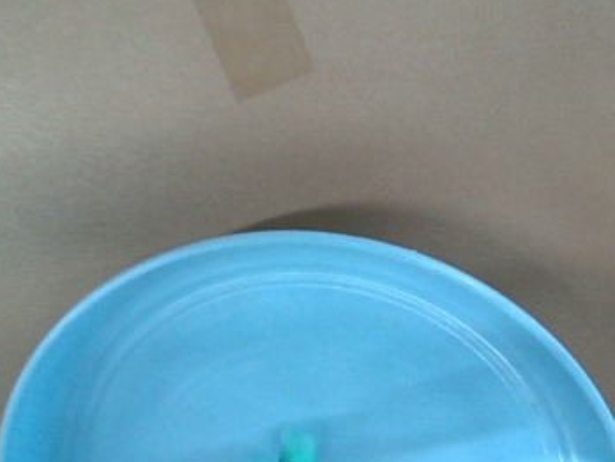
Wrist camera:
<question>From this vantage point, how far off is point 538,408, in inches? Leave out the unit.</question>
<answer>7.7</answer>
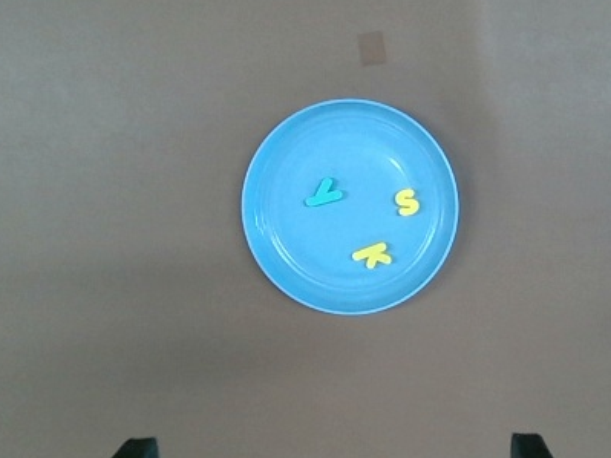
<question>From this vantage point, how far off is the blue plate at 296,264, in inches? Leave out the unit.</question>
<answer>22.5</answer>
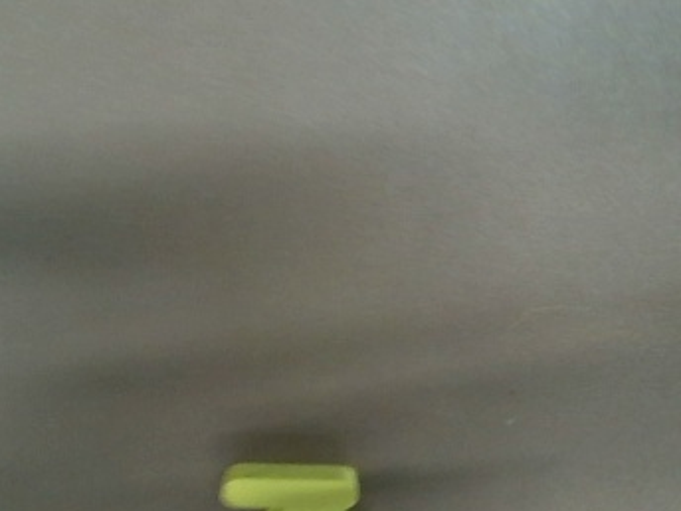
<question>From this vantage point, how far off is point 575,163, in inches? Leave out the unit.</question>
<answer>7.1</answer>
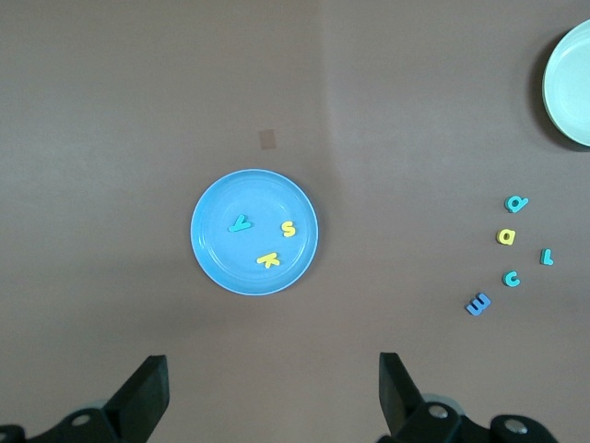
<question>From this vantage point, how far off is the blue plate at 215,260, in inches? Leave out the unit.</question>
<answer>22.6</answer>
